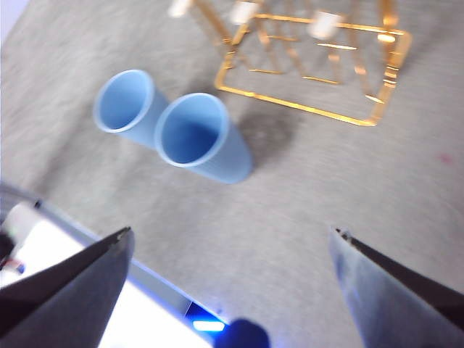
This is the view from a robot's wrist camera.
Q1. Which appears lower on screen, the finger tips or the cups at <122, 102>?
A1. the finger tips

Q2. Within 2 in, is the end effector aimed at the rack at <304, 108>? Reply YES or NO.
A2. NO

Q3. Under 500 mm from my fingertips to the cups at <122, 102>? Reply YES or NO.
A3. YES

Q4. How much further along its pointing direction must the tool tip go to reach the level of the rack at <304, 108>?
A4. 29.6 cm

